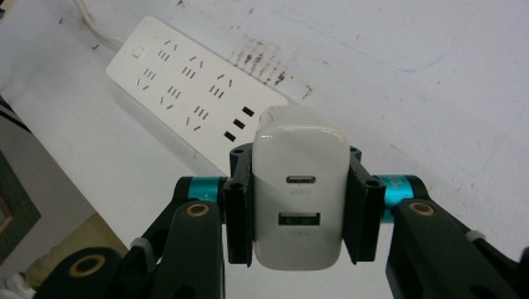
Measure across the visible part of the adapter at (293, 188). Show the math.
True size: about 2.9 cm
Opposite edges: (255, 188), (346, 188)
Size in the image = 346 - 255 = 91 px
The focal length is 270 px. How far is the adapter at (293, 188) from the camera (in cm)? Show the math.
Distance = focal length * true size / size in the image = 270 * 2.9 / 91 = 8.6 cm
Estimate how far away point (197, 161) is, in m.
0.283
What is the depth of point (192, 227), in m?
0.063
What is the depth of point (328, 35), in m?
0.273
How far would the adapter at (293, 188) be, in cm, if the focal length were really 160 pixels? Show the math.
Distance = focal length * true size / size in the image = 160 * 2.9 / 91 = 5.1 cm
